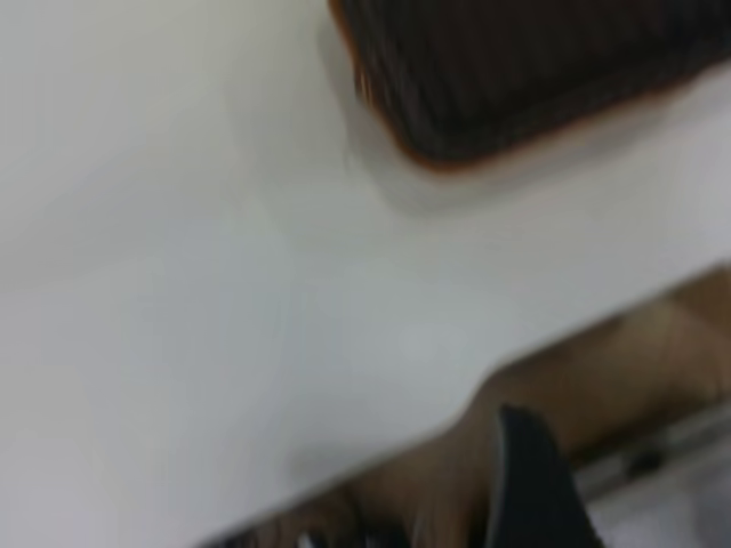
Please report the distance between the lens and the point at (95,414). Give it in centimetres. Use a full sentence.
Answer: From the lens, the point at (95,414) is about 52.8 cm away.
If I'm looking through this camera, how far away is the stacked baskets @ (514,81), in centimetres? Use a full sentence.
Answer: The camera sees the stacked baskets @ (514,81) at a depth of 53.1 cm.
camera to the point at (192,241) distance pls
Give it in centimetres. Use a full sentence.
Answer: In this image, the depth of the point at (192,241) is roughly 55.5 cm.
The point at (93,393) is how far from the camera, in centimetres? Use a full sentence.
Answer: Along the camera's viewing axis, the point at (93,393) is 53.2 cm out.
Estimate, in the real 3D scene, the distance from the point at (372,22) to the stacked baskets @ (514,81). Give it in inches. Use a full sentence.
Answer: In the real scene, the point at (372,22) and the stacked baskets @ (514,81) are separated by 5.0 in, point to point.
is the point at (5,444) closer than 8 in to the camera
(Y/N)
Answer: N.
